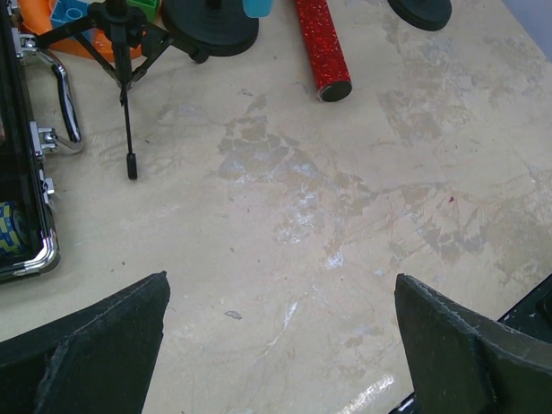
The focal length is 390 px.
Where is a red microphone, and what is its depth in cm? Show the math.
Location: (316, 22)
Edge pixels: (307, 52), (339, 44)
Apparent size = √((339 − 307)² + (52 − 44)²) = 33 px
True size ≈ 3.7 cm
Distance = focal length × true size / apparent size = 390 × 3.7 / 33 = 43.7 cm
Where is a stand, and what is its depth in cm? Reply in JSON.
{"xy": [129, 20], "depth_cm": 29.2}
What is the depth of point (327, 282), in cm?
36.7
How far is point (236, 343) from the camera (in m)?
0.320
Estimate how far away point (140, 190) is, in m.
0.343
